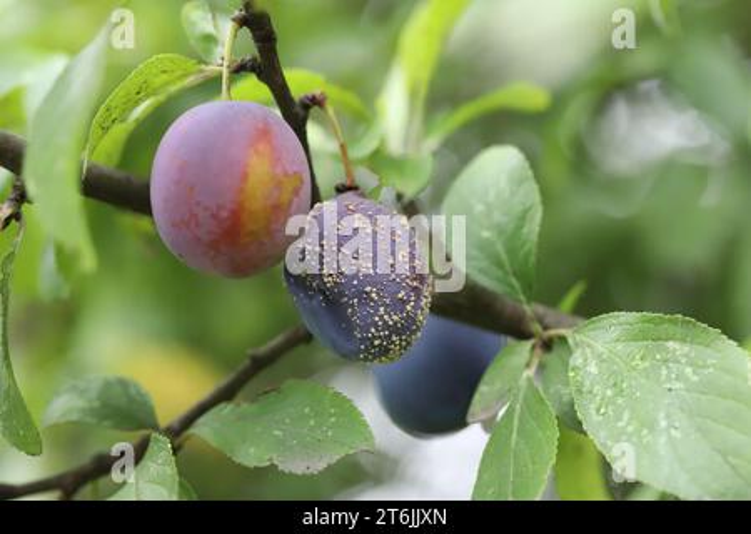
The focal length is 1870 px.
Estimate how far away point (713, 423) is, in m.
0.421
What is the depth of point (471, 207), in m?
0.541
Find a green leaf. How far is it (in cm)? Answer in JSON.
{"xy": [65, 151], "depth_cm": 36.7}
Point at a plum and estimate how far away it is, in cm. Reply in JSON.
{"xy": [229, 187], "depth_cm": 42.3}
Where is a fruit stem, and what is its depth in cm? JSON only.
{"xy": [341, 142], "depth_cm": 47.1}
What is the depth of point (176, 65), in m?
0.445
